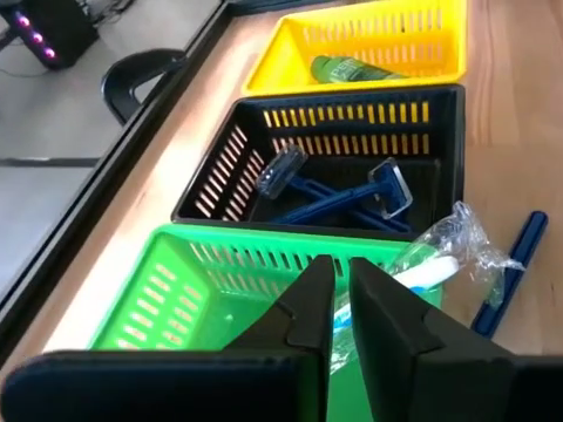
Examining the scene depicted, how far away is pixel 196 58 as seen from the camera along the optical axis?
457 millimetres

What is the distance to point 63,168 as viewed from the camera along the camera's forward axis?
218.8 centimetres

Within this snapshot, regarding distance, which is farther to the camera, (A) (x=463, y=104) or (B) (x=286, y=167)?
(B) (x=286, y=167)

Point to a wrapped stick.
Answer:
(429,269)

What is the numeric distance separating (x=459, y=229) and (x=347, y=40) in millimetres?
251

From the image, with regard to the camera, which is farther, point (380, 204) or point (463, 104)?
point (380, 204)

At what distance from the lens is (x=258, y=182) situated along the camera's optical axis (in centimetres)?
27.7

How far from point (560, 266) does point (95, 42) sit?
3.958 metres

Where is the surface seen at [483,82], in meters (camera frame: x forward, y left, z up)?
(0.292, -0.162, 0.103)

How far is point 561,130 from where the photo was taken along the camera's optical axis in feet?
0.788

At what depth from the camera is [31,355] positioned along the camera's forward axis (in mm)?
267

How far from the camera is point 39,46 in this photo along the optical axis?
10.193ft

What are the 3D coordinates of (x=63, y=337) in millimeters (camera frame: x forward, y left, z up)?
(268, 148, -86)

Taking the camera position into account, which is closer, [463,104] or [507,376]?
[507,376]

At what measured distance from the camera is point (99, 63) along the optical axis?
3.040 m

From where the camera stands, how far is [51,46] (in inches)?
122.21

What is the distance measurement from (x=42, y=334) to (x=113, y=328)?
125mm

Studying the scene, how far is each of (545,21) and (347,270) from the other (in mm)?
309
